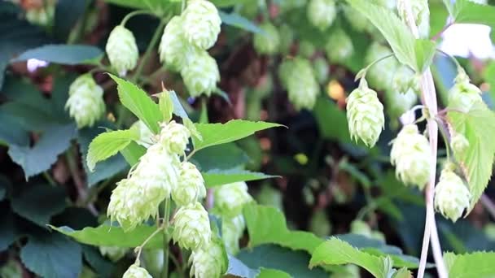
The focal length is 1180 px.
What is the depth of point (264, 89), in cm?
103.7
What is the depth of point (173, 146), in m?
0.616
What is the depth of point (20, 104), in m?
0.861
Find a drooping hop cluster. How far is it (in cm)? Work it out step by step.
Pixel: (144, 188)
Opposite edges: (119, 223), (170, 154)
Apparent size = √((170 − 119)² + (223 − 154)²) = 86 px
Actual size ≈ 4.4 cm
Depth = focal length × actual size ÷ apparent size = 1180 × 4.4 ÷ 86 = 60.4 cm
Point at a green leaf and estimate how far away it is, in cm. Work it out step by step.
Pixel: (63, 54)
Opposite edges: (11, 61), (102, 54)
Apparent size = √((102 − 11)² + (61 − 54)²) = 91 px
Actual size ≈ 6.3 cm
Depth = focal length × actual size ÷ apparent size = 1180 × 6.3 ÷ 91 = 81.7 cm
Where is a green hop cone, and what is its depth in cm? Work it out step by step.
Pixel: (365, 115)
Opposite edges: (361, 80), (369, 146)
Apparent size = √((369 − 361)² + (146 − 80)²) = 66 px
Actual size ≈ 3.7 cm
Depth = focal length × actual size ÷ apparent size = 1180 × 3.7 ÷ 66 = 66.2 cm
